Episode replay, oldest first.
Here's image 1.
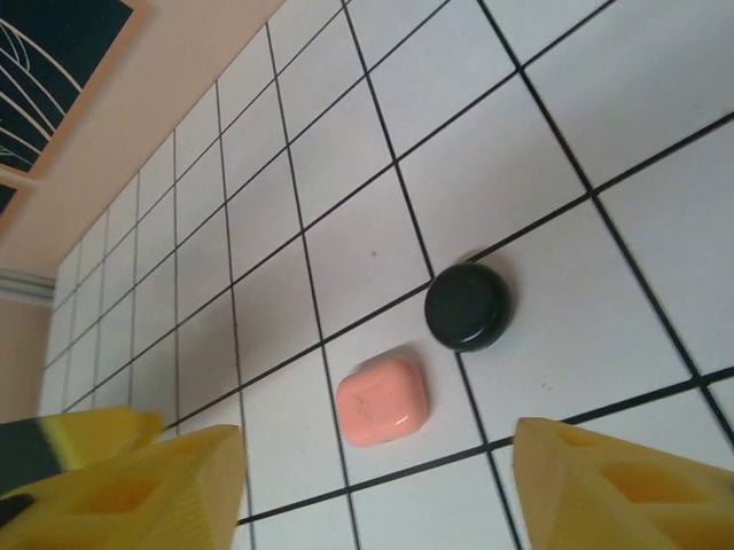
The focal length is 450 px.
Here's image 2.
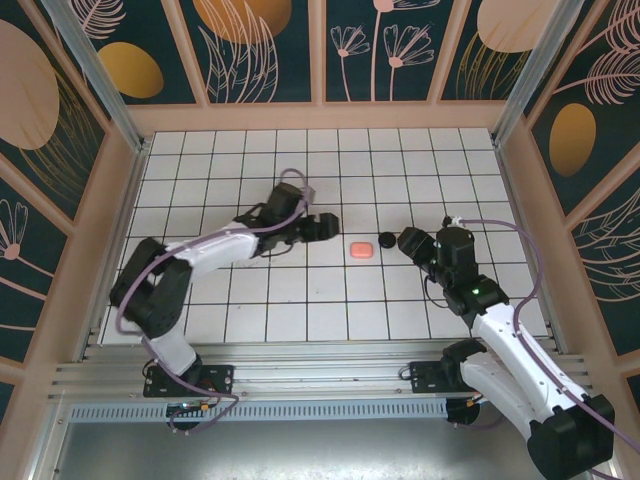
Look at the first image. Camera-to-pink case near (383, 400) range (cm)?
~25.7 cm
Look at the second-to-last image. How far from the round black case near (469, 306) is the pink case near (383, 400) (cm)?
~7.3 cm
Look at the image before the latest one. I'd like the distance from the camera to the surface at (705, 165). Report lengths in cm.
~20.1 cm
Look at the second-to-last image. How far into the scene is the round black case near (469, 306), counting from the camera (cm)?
~23.7 cm
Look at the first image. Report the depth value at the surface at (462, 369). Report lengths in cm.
~25.3 cm
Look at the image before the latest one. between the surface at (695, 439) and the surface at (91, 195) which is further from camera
the surface at (91, 195)
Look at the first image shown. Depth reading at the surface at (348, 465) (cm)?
~28.7 cm
